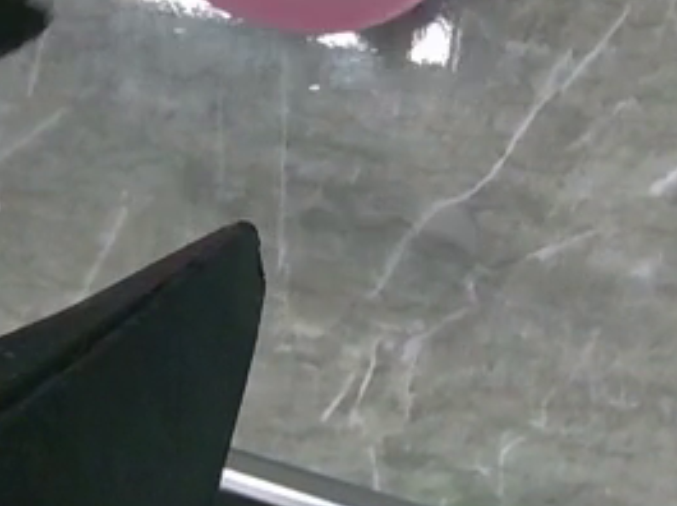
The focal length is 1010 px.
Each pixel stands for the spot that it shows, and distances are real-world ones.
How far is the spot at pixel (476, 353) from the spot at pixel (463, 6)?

about 4.6 inches

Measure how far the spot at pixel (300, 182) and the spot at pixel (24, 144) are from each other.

about 4.2 inches

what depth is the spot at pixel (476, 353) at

about 13.5 inches

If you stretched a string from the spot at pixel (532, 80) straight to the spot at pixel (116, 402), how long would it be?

about 8.4 inches

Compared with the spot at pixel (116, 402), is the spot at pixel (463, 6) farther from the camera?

yes

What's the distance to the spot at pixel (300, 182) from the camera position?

about 13.5 inches

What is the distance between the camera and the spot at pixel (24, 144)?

about 15.0 inches

